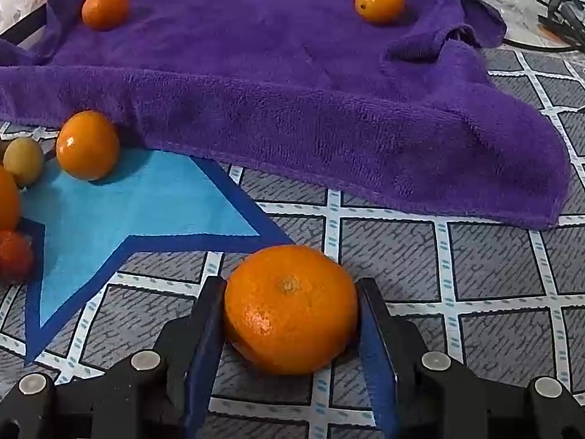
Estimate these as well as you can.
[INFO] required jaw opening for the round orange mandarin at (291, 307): 3.7 centimeters
